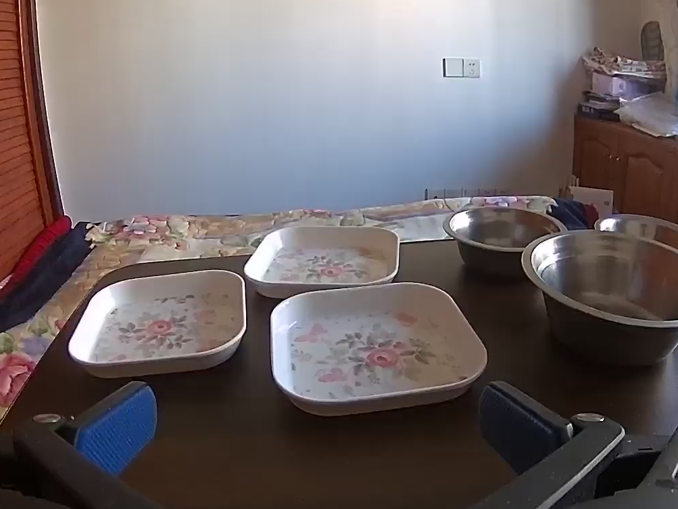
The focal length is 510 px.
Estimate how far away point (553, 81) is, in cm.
200.9
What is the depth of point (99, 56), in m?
1.905
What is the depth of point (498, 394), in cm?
12.1
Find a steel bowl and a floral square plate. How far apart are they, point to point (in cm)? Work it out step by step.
Steel bowl: at (622, 297), depth ~ 40.4 cm
Floral square plate: at (363, 349), depth ~ 37.4 cm
Gap in the image plane ~ 24.7 cm
Depth gap = 40.4 - 37.4 = 3.0 cm
Straight-line distance = sqrt(gap in the image plane**2 + depth gap**2) = sqrt(24.7**2 + 3.0**2) = 24.9 cm
